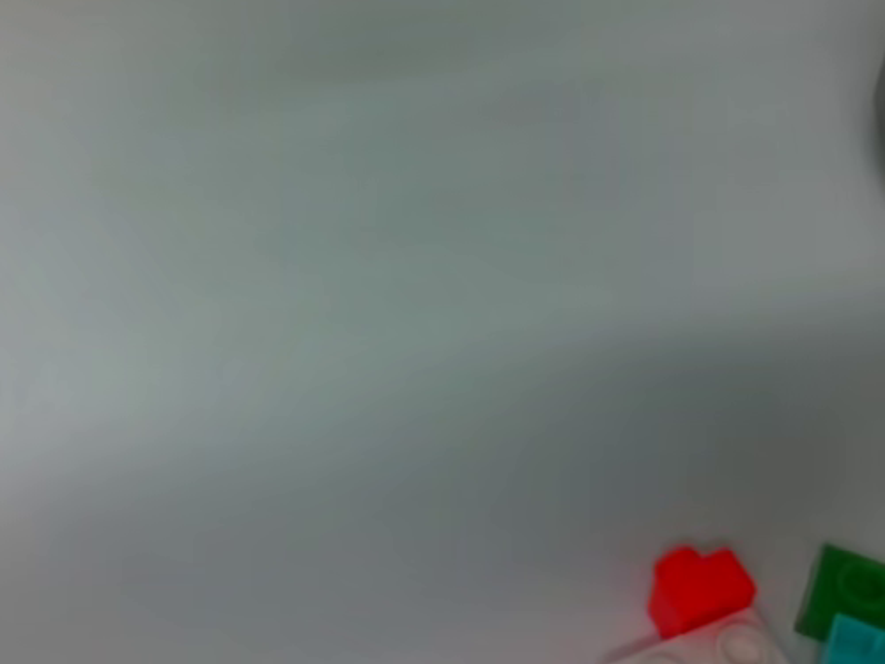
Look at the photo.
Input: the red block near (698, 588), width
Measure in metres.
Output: approximately 0.018 m
